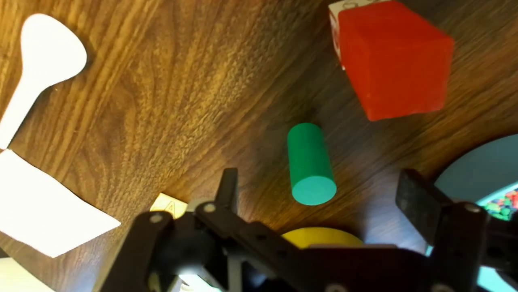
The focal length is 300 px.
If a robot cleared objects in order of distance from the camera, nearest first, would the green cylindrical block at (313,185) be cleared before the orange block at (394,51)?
No
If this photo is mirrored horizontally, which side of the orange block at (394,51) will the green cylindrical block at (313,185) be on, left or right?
Right
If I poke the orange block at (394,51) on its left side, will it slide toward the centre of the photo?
No
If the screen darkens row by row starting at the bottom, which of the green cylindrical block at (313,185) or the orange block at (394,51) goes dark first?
The green cylindrical block
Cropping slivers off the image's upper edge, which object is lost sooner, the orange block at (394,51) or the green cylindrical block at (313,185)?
The orange block
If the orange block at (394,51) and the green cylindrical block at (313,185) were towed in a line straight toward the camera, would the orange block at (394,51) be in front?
Yes
